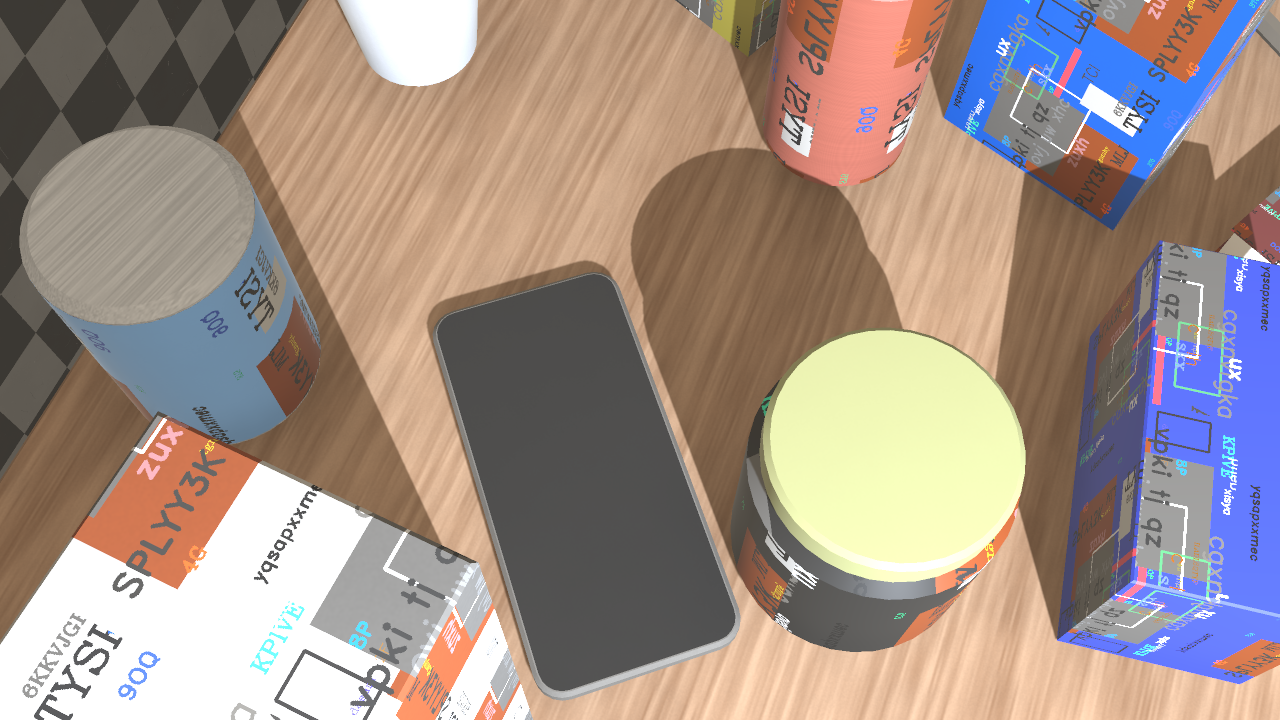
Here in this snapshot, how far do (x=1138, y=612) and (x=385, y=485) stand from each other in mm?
269

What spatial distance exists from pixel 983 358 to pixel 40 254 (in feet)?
1.125

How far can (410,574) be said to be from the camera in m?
0.192

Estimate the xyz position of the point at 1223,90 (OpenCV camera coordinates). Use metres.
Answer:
(0.257, -0.119, 0.577)

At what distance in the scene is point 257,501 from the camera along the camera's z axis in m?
0.196

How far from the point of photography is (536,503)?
1.586ft

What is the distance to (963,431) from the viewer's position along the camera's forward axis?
0.402m

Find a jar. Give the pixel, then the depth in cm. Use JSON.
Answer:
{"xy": [875, 488], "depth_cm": 39.4}

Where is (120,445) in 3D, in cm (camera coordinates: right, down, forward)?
(-19.8, 3.3, 50.0)

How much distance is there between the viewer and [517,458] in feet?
1.610

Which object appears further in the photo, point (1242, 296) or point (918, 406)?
point (1242, 296)

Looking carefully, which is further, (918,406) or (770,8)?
(770,8)

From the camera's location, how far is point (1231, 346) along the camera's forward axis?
0.437 m

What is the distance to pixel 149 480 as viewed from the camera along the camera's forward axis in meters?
0.197

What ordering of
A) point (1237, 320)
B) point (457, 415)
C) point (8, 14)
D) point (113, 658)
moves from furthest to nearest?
point (8, 14) → point (457, 415) → point (1237, 320) → point (113, 658)

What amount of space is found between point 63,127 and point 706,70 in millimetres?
525

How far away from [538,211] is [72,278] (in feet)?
0.647

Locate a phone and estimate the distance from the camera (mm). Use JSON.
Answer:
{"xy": [583, 487], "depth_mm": 486}

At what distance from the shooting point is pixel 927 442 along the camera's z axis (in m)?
0.400
